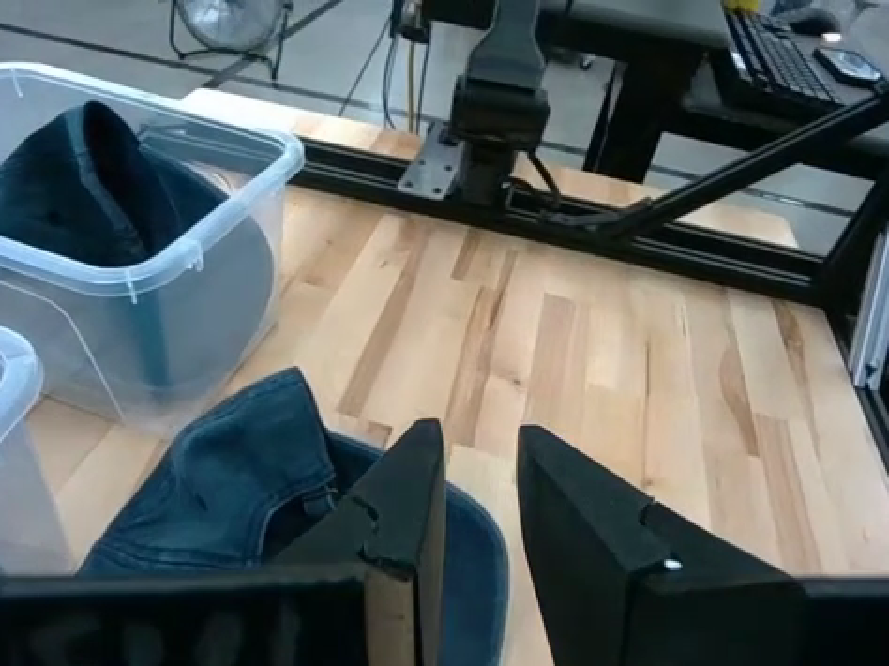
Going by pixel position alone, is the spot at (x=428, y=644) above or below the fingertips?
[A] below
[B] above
A
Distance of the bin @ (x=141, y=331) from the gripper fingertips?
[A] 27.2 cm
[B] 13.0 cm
A
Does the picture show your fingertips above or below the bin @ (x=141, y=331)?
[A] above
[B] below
B
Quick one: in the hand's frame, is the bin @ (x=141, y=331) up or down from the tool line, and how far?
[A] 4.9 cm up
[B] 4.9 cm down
B
